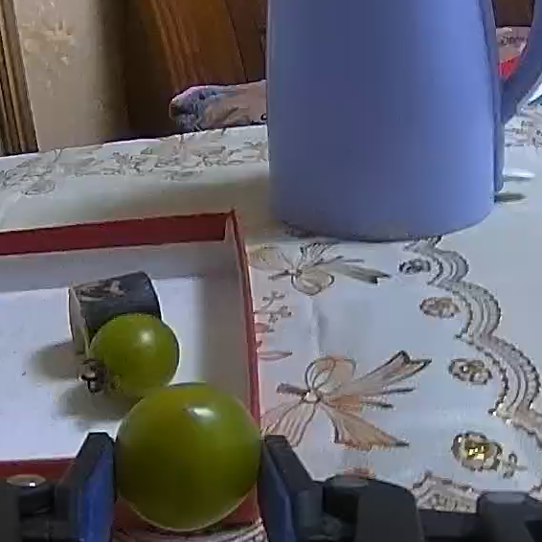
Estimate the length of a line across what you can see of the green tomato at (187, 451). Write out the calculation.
True span ~ 2.9 cm
Edge pixels: (187, 383), (187, 531)
Span in the image = 531 - 383 = 148 px
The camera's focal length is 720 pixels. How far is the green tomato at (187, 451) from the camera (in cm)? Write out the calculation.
Distance = focal length * true span / span in the image = 720 * 2.9 / 148 = 14.1 cm
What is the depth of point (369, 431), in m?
0.243
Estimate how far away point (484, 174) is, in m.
0.408
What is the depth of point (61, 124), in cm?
125.7
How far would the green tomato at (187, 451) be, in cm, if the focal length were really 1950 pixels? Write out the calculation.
Distance = focal length * true span / span in the image = 1950 * 2.9 / 148 = 38.2 cm
